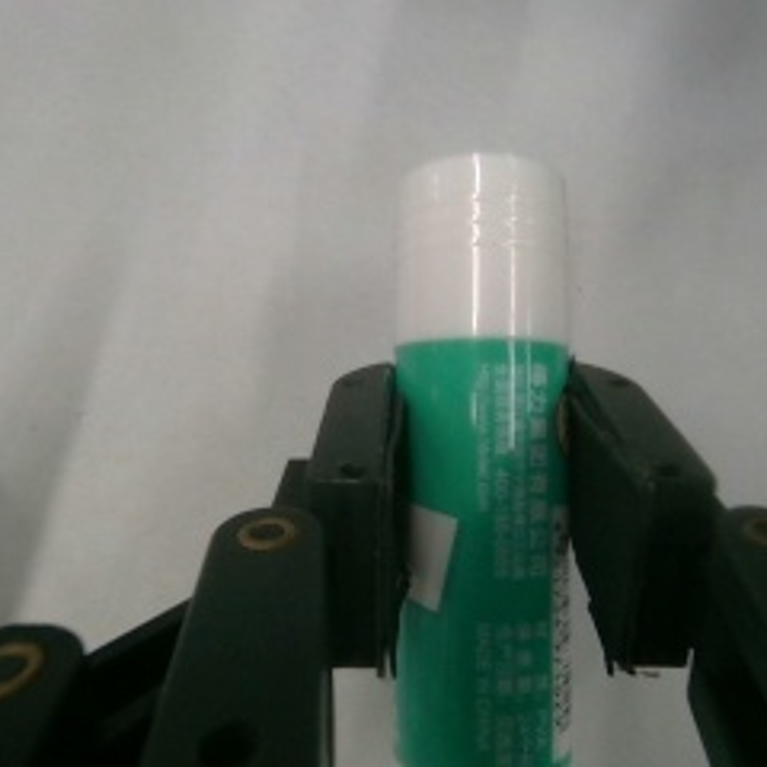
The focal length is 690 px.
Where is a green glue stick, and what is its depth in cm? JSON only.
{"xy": [480, 327], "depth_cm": 8.0}
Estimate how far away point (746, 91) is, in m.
0.148
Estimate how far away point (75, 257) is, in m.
0.144
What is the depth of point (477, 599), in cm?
7.6
